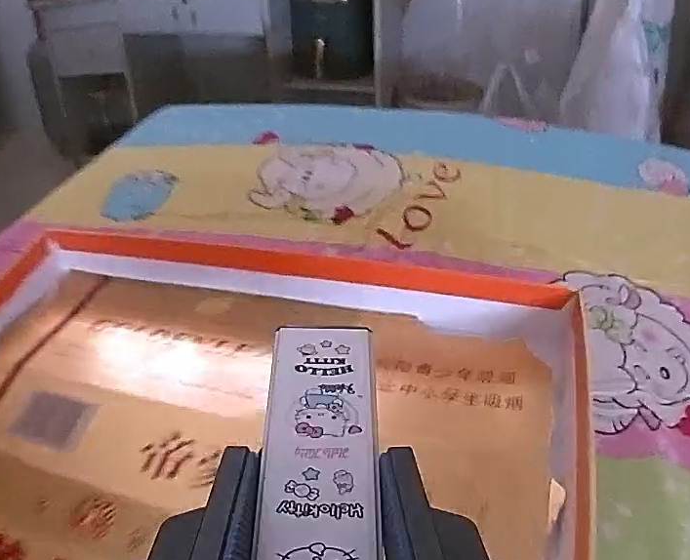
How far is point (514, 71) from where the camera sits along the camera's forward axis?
1.28m

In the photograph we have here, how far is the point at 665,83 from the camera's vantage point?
139.5 cm

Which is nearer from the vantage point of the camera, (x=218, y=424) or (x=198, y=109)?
(x=218, y=424)

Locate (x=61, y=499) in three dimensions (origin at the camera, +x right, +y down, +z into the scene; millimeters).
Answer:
(-117, 90, 218)

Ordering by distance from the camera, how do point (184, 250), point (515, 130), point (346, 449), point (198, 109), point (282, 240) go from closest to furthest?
1. point (346, 449)
2. point (184, 250)
3. point (282, 240)
4. point (515, 130)
5. point (198, 109)

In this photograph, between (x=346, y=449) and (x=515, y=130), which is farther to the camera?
(x=515, y=130)

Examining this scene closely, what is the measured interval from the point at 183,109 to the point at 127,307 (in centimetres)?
32.8

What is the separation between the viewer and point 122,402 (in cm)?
25.9

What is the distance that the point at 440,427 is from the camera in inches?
9.66

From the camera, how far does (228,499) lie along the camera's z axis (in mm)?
100

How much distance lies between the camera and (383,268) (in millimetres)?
290

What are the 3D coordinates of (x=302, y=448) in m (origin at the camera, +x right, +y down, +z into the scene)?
(-0.009, 0.035, 0.122)

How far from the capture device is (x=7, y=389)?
263 mm

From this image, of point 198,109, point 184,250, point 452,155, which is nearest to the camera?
point 184,250

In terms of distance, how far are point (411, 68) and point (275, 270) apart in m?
1.91

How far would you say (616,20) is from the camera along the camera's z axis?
4.058 ft

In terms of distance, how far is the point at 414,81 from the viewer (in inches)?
79.09

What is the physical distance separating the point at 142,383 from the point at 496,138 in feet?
1.16

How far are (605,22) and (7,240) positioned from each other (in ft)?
4.67

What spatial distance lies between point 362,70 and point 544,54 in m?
0.67

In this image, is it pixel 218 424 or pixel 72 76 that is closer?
pixel 218 424

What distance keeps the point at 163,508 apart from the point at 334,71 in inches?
66.82

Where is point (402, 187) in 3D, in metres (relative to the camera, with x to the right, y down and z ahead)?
(0.040, -0.064, 0.415)
